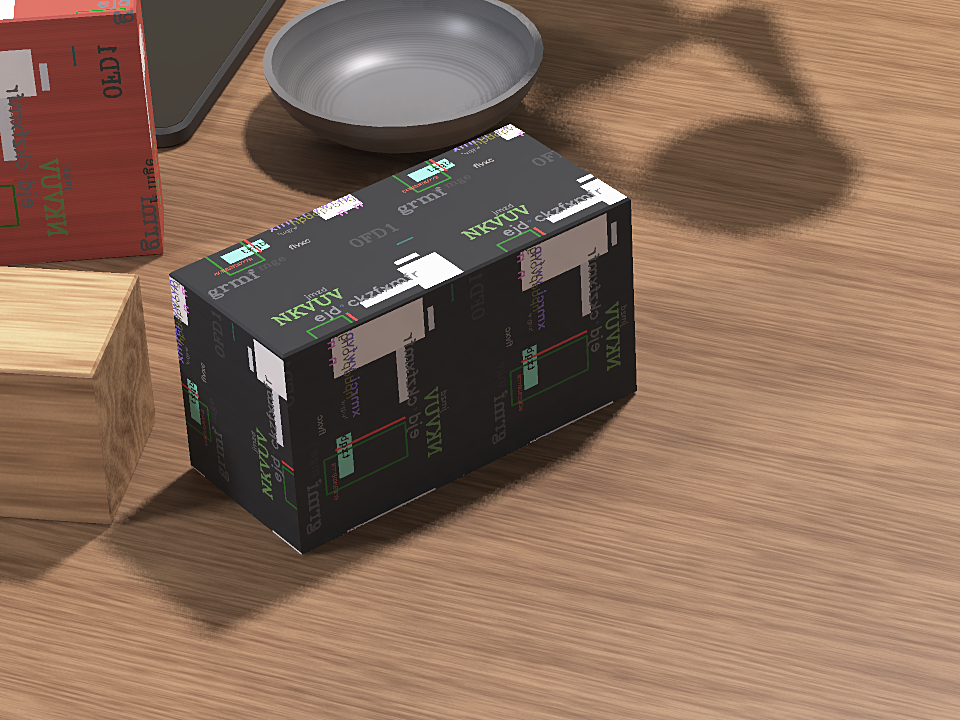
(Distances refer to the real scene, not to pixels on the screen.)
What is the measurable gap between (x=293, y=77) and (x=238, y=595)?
10.98 inches

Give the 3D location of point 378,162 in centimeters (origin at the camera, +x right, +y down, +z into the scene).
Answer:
(-3.5, -6.8, 131.7)

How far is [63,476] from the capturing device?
1.14 metres

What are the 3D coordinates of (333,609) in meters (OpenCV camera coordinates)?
(-0.043, 0.073, 1.112)

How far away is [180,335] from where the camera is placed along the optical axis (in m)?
1.14

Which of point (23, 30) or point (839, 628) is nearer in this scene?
point (839, 628)

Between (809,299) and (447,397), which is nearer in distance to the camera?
(447,397)

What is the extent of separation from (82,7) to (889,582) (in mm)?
326

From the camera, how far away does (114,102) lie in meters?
1.24

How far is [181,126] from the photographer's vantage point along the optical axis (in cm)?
133.0

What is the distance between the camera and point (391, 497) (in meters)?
1.15

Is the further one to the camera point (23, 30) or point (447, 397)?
point (23, 30)

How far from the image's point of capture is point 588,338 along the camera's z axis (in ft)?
3.84

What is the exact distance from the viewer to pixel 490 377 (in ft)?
3.77

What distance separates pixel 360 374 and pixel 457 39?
0.28 metres

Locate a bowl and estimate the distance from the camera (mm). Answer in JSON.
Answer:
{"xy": [403, 70], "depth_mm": 1360}

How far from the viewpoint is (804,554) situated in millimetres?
1123
